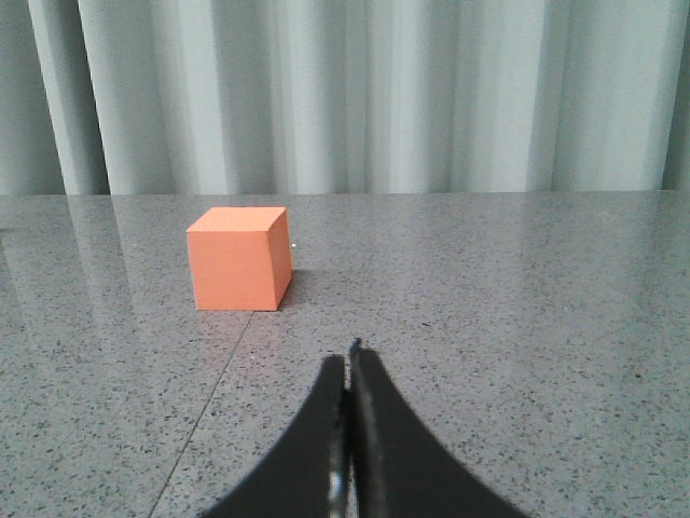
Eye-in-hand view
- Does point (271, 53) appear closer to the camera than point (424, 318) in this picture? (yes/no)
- no
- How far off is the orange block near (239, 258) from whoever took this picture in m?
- 0.376 m
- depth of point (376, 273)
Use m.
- 0.444 m
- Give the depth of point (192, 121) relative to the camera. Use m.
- 0.699 m
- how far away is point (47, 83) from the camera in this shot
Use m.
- 0.683 m
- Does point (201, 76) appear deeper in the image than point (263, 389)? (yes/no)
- yes
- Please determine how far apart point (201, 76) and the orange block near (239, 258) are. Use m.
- 0.378 m
